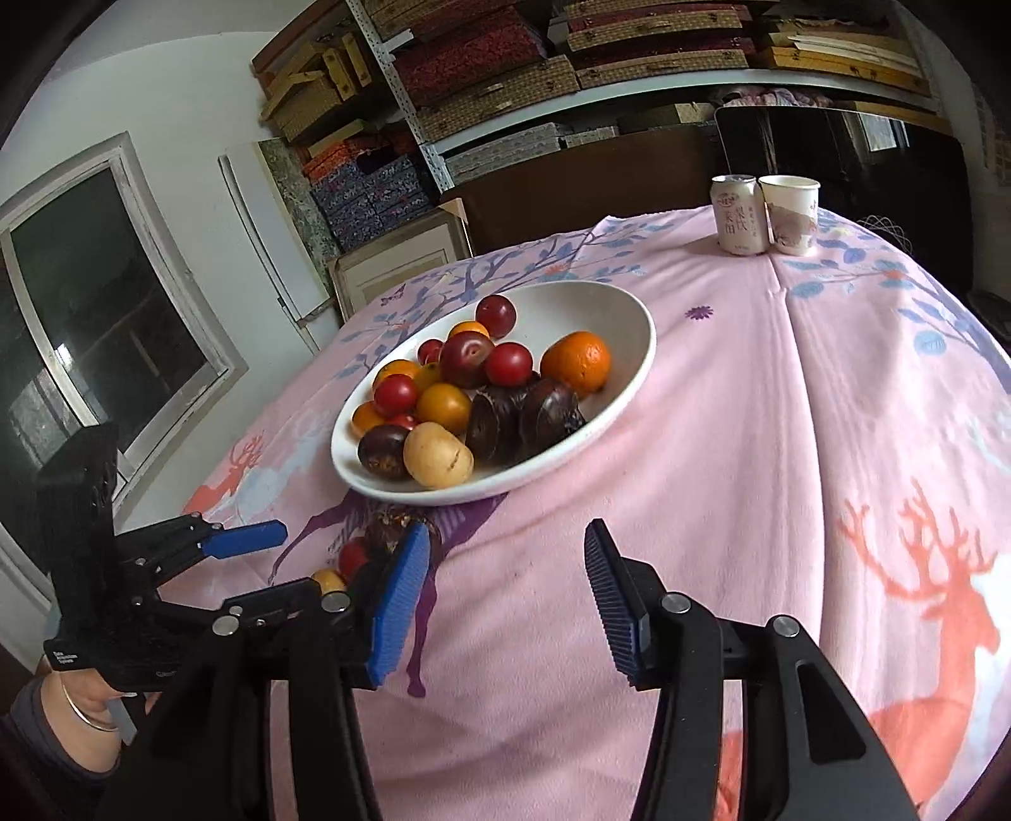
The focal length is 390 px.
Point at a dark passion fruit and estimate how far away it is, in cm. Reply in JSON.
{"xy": [380, 448], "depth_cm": 23.4}
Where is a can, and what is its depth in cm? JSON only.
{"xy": [738, 203], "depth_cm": 31.2}
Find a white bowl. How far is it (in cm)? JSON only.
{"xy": [549, 309], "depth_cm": 34.8}
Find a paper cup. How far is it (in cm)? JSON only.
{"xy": [791, 197], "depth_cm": 26.8}
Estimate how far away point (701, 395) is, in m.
0.22
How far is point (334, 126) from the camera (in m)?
1.18
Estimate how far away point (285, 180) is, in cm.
118.9
